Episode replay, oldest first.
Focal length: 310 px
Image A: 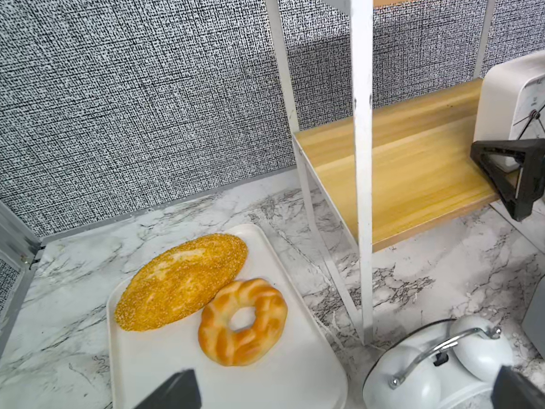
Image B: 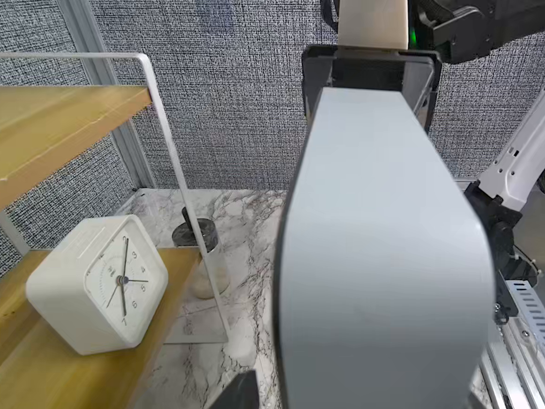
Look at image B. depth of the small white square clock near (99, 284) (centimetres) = 26.4
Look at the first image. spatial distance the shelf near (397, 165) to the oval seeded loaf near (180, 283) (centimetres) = 28.7
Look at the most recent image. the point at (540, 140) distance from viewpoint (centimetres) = 35.5
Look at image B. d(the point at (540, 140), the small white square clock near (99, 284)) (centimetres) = 50.6
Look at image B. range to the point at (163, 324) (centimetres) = 31.6
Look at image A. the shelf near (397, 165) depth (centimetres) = 30.9
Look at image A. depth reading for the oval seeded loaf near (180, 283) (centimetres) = 41.2
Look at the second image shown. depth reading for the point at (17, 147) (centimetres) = 21.1
